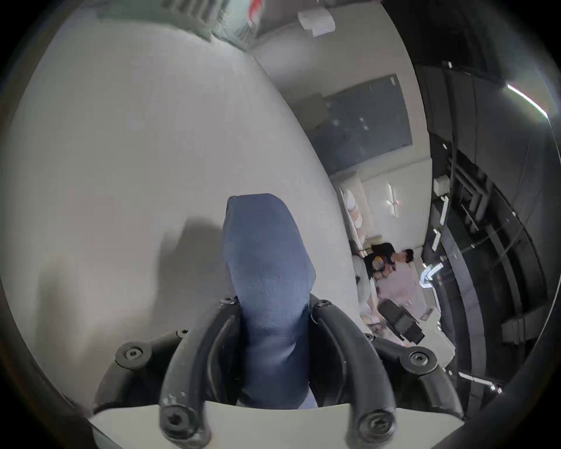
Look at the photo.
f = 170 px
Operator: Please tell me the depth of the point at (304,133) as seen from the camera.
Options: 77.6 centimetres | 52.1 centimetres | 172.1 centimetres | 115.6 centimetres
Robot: 115.6 centimetres
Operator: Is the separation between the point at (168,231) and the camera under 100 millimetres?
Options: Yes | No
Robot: No
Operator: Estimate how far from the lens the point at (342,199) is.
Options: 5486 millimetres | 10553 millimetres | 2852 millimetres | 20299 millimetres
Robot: 2852 millimetres
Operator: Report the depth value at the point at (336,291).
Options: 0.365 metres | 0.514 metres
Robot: 0.514 metres
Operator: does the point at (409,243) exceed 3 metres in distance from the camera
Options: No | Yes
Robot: Yes
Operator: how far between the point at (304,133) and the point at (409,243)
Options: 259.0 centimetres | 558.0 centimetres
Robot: 558.0 centimetres
